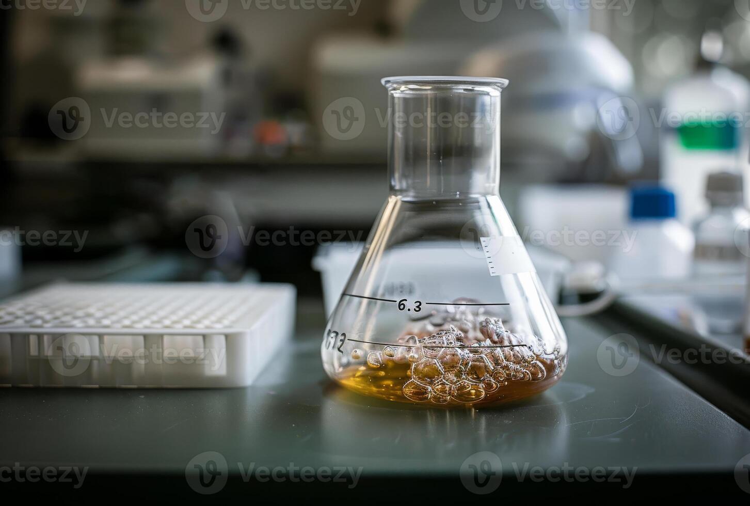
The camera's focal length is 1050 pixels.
**Question:** Find the true width of the white bottle with blue cap @ column 654, row 239. Report lengths in centimetres. No need to be exact. Tell me briefly.
**Answer:** The white bottle with blue cap @ column 654, row 239: about 5 cm.

**Question:** How far back from the lens is the white label tape on flask @ column 506, row 255 (centimetres)? No need to be exact. Tell me briefly.
**Answer:** Estimated at 47 cm.

**Question:** How far should the jaws open to grab the erlenmeyer flask @ column 445, row 266 (centimetres)? No need to be exact. Tell me briefly.
**Answer:** Approximately 8 cm.

**Question:** What does the erlenmeyer flask @ column 445, row 266 measure lengthwise (centimetres)? No need to be exact. Tell me briefly.
**Answer:** close to 15 cm

**Question:** How about the blue bottle cap @ column 652, row 203, does it exceed 7 cm across? Write 1 for yes and 0 for no.
**Answer:** 0

**Question:** What depth does the camera see the white bottle with blue cap @ column 654, row 239 at (centimetres)? No need to be exact. Tell me briefly.
**Answer:** Somewhere near 72 cm.

